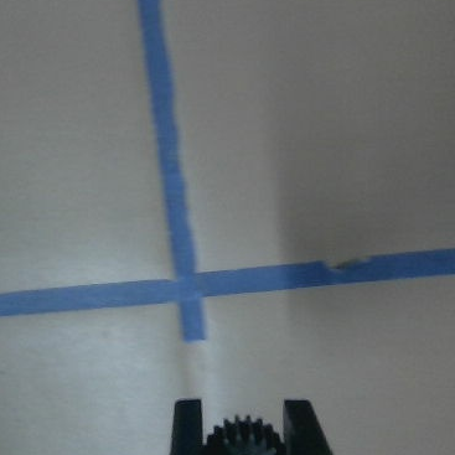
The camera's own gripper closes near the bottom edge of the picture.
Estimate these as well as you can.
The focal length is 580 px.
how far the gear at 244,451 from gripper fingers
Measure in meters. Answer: 0.016
